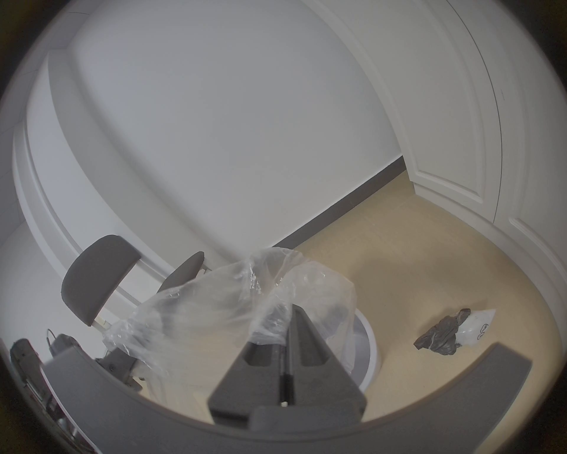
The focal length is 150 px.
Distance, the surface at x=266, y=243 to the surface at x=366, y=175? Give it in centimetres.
approx. 67.6cm

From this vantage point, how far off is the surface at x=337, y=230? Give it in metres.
approx. 0.779m

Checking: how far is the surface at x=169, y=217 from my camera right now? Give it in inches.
approx. 27.2in

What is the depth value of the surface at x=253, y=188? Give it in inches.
approx. 28.4in

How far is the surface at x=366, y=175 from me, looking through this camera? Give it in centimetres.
approx. 72.7cm

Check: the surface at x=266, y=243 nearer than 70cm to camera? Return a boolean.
false

